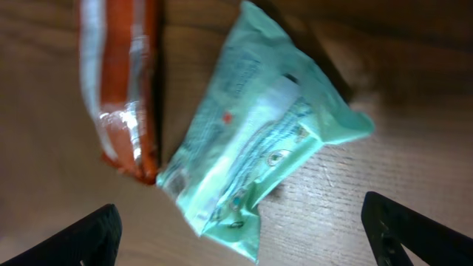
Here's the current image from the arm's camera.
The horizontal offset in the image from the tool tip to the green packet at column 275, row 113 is 17 mm right.
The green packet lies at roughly 98 mm from the camera.
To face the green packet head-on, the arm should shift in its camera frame up.
